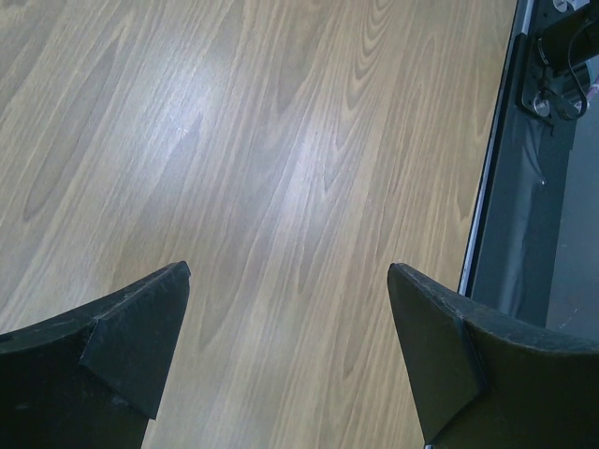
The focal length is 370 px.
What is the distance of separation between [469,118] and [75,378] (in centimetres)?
46.3

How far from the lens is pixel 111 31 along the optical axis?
28.8 centimetres

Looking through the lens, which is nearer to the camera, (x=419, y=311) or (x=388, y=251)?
(x=419, y=311)

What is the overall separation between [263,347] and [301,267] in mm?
76

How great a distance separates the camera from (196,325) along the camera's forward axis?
0.29 metres

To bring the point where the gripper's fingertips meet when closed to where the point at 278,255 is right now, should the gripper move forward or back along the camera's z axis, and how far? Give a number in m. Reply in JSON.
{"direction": "forward", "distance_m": 0.175}

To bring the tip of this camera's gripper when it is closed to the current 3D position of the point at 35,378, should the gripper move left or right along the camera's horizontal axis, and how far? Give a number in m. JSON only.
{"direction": "left", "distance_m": 0.043}

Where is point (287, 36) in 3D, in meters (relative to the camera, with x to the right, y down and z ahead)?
(-0.014, -0.185, 0.348)

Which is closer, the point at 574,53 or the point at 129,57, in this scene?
the point at 129,57

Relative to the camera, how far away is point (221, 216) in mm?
308

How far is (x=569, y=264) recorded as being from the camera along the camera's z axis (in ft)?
1.56

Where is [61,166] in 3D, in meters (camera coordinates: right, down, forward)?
(-0.177, -0.046, 0.266)

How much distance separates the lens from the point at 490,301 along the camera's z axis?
418mm

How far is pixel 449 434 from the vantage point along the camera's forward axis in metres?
0.09

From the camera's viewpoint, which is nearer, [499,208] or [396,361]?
[396,361]

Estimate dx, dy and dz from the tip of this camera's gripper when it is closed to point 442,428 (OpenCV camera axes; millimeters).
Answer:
(43, 37, -53)

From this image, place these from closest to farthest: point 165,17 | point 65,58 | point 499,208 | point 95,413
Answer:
point 95,413, point 65,58, point 165,17, point 499,208

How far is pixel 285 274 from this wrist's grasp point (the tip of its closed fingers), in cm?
17.8

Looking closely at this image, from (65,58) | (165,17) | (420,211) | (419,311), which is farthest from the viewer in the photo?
(420,211)

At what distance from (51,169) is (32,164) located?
0.47 inches

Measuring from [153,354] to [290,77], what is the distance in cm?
29.6

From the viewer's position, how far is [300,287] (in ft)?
1.08

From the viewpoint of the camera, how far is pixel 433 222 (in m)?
0.40

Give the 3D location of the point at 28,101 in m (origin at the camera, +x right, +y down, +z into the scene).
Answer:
(-0.197, -0.093, 0.261)

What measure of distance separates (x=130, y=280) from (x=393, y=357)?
0.25 metres

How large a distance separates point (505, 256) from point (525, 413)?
42.5 cm

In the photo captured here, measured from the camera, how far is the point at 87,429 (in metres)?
0.08
